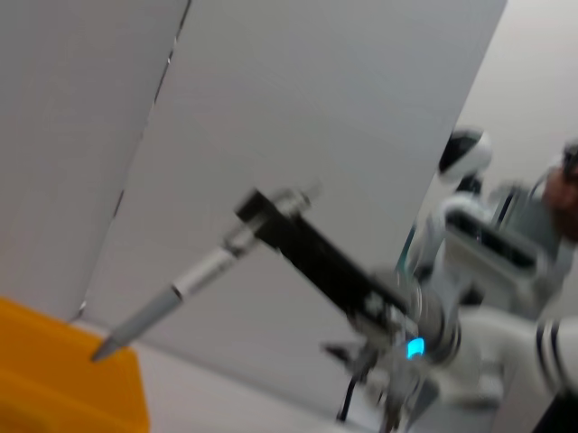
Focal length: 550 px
(1) Is the spot at (129, 310) nearer to the point the photo was taken from than the spot at (544, 105)?
[A] Yes
[B] No
Solution: A
(2) If I'm looking through this camera, how far away is the spot at (255, 298)?
[A] 77.6 centimeters
[B] 41.9 centimeters
[C] 22.6 centimeters
[D] 12.2 centimeters
Solution: A
(3) how far away is the spot at (79, 199) from the camera in this shot
[A] 67.7 centimeters
[B] 45.2 centimeters
Solution: A
